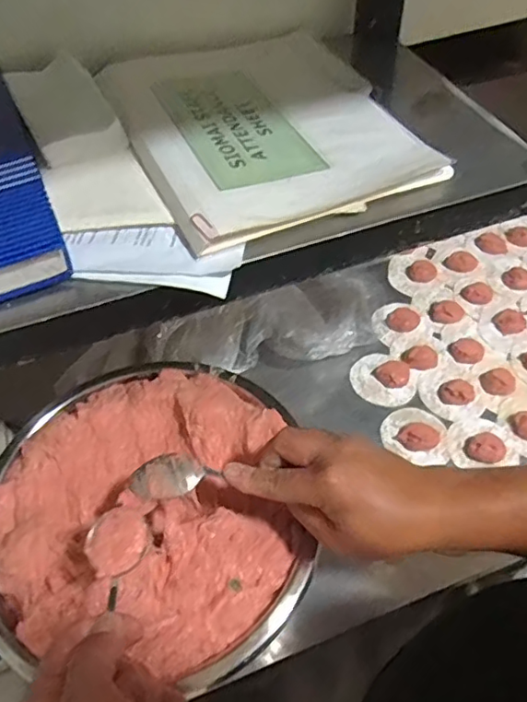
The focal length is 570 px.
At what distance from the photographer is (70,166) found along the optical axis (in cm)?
47.8

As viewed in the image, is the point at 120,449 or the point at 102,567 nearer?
the point at 102,567

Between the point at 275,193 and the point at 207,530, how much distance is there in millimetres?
267

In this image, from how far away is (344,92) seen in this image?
551mm

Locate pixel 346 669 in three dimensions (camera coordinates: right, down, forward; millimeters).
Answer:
(113, 432, 780)

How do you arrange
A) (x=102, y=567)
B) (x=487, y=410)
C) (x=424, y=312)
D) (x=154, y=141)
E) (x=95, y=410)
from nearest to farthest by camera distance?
(x=102, y=567), (x=154, y=141), (x=95, y=410), (x=487, y=410), (x=424, y=312)

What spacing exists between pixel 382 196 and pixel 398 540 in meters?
0.251

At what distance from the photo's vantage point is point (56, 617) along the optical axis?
1.373 feet

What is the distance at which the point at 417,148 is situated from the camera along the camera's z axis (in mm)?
480

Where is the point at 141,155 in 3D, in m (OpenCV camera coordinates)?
(-0.103, -0.166, 0.481)

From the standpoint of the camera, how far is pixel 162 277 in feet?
1.300

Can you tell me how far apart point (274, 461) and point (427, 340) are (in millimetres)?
379

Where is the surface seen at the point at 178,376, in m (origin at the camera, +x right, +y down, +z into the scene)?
(-0.084, 0.025, 0.560)

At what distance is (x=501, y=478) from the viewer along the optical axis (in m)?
0.398

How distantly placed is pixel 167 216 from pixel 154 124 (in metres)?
0.116

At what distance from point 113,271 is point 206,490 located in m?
0.203

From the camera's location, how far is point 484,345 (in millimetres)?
726

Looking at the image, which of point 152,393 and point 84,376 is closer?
point 152,393

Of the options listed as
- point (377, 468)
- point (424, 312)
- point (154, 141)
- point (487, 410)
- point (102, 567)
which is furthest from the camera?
point (424, 312)

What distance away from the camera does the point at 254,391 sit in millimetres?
556

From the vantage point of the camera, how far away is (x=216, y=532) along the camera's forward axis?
0.452m

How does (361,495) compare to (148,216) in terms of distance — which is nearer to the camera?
(361,495)

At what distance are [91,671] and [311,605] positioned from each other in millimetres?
286
